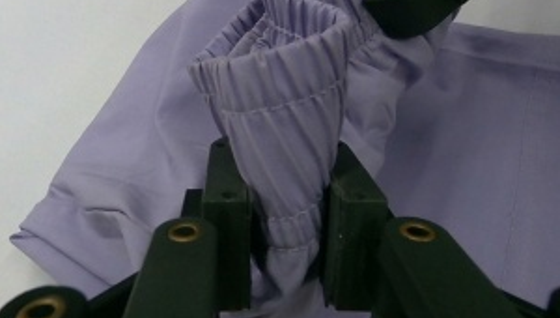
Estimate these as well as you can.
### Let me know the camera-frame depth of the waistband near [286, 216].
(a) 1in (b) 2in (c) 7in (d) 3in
(d) 3in

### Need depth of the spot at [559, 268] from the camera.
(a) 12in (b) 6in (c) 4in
(b) 6in

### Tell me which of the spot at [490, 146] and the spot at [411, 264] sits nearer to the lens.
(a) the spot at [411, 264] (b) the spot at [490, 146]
(a) the spot at [411, 264]

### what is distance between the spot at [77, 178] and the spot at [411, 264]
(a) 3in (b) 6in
(b) 6in

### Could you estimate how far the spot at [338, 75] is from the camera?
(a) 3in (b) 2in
(a) 3in

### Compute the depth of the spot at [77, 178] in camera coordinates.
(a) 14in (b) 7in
(b) 7in

